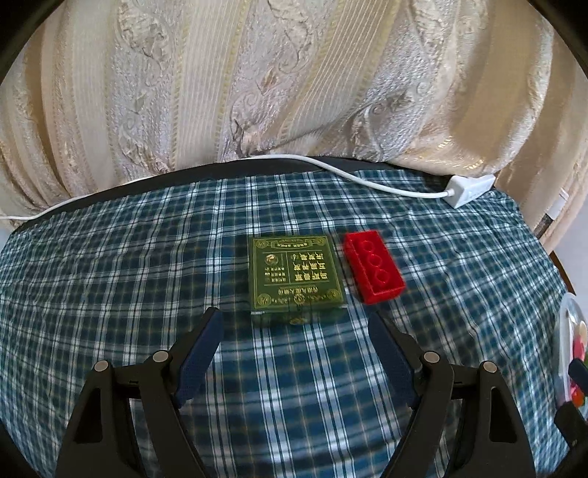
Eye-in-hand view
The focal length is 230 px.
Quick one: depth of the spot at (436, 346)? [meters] 0.15 meters.
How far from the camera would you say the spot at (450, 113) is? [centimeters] About 26 centimeters from the camera.
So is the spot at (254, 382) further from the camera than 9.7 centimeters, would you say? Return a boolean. True
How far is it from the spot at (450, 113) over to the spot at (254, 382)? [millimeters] I get 456 millimeters.
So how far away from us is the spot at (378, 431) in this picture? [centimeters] About 11 centimeters.
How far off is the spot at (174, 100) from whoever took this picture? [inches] Depth: 8 inches.
